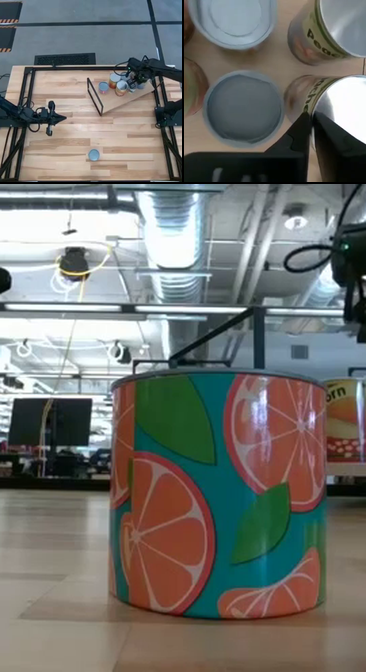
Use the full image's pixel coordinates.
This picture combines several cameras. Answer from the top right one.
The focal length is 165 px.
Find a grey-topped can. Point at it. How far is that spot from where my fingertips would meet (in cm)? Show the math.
Where the fingertips would meet: pixel (311, 120), depth ~ 10.9 cm
Grey-topped can: pixel (242, 109), depth ~ 14.2 cm
Forward = object depth - fingertip depth = 14.2 - 10.9 = 3.3 cm
Right of the fingertips ~ -5.6 cm
Down from the fingertips ~ -0.4 cm
Total distance = sqrt(forward**2 + right**2 + down**2) = sqrt(3.3**2 + (-5.6)**2 + (-0.4)**2) = 6.5 cm
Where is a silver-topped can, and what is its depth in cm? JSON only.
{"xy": [354, 119], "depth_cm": 12.3}
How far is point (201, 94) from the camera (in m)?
0.165
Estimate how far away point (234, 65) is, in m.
0.192
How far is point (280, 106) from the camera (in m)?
0.151
